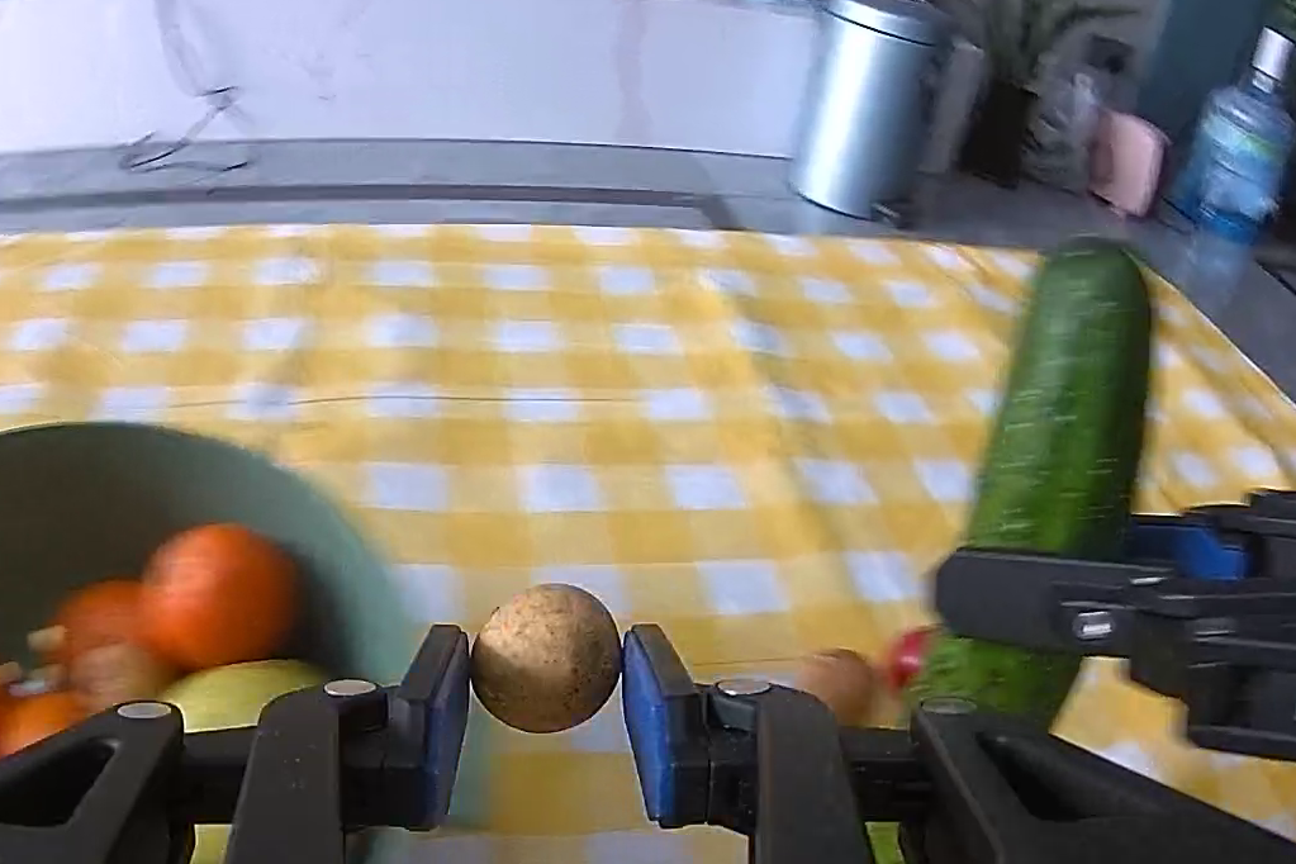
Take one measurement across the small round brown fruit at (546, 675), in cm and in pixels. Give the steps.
Physical span ≈ 2.5 cm
Edge pixels: (546, 584), (546, 734)
Span in the image = 734 - 584 = 150 px
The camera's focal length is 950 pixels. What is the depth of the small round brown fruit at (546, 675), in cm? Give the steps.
Depth = focal length · physical span / span in the image = 950 · 2.5 / 150 = 15.8 cm
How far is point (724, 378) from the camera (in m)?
0.460
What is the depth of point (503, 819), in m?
0.265
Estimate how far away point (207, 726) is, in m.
0.209
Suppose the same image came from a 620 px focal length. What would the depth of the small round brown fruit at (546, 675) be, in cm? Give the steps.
Depth = focal length · physical span / span in the image = 620 · 2.5 / 150 = 10.3 cm
